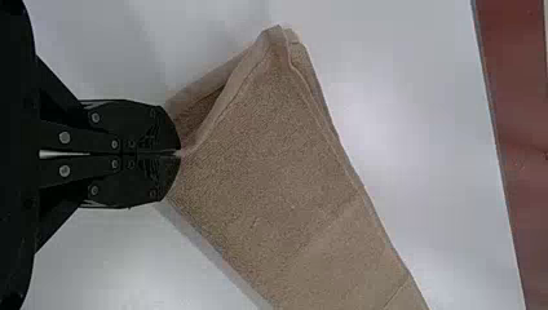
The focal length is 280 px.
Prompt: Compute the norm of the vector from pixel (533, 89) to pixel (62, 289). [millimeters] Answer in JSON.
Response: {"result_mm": 3209}

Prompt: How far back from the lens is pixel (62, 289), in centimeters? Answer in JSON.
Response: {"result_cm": 20.2}

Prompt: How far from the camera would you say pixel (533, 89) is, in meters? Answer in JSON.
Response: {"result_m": 2.322}

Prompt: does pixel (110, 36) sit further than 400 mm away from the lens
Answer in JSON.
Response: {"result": false}

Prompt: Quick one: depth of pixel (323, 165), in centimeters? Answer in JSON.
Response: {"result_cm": 26.9}

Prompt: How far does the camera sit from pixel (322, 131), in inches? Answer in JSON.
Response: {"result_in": 10.2}

